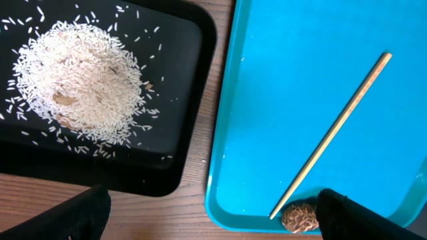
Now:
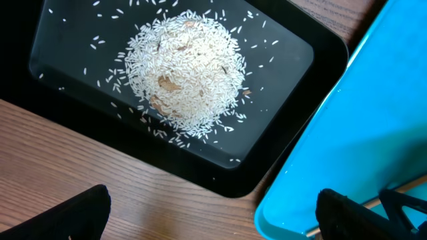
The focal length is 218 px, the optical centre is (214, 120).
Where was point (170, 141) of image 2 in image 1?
[95, 155]
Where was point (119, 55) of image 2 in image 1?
[9, 83]
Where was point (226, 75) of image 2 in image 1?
[118, 75]
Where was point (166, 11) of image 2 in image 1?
[36, 28]
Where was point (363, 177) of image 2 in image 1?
[308, 141]
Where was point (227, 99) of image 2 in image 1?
[131, 98]
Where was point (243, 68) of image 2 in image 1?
[135, 63]
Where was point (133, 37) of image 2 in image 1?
[16, 62]
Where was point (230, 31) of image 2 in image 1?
[107, 31]
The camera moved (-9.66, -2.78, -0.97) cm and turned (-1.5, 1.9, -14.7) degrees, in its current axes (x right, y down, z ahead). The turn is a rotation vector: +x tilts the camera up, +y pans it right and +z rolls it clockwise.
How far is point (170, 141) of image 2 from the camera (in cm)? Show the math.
In image 1: (95, 155)
Lens distortion: small
Corrected for the turn = (95, 155) rotated by (1.5, -1.9, 14.7) degrees = (81, 117)
Shift in x = 81 - 170 = -89 px
Pixels from centre = 81 - 214 = -133 px
Depth = (focal length * move right - pixels from centre * move ahead) / shift = (218 * (-9.66) - (-133) * (-0.97)) / (-89) = (-2105.88 - 129.01) / (-89) = -2234.89 / (-89) = 25.1 cm
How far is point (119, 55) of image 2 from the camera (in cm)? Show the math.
In image 1: (9, 83)
Lens distortion: small
Corrected for the turn = (9, 83) rotated by (1.5, -1.9, 14.7) degrees = (11, 22)
Shift in x = 11 - 119 = -108 px
Pixels from centre = 11 - 214 = -203 px
Depth = (focal length * move right - pixels from centre * move ahead) / shift = (218 * (-9.66) - (-203) * (-0.97)) / (-108) = (-2105.88 - 196.91) / (-108) = -2302.79 / (-108) = 21.3 cm
